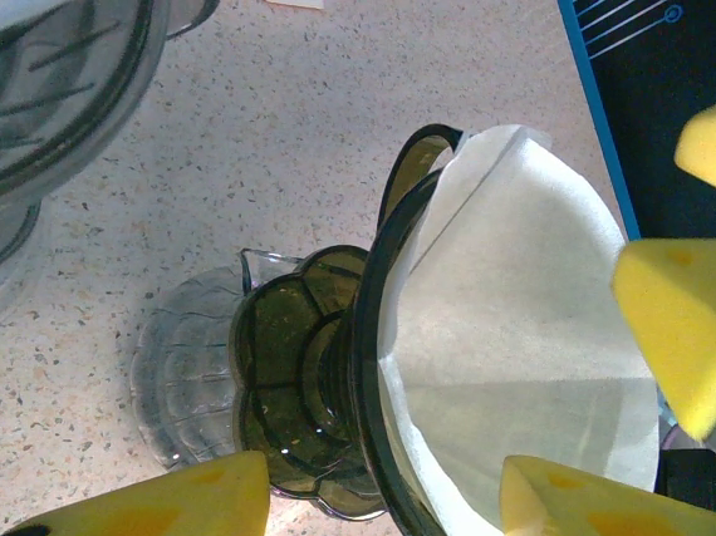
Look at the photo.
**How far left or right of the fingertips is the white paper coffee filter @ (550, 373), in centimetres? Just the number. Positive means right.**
4.7

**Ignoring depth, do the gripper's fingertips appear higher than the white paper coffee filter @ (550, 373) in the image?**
no

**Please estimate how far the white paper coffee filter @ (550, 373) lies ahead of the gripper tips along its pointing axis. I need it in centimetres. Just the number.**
4.7

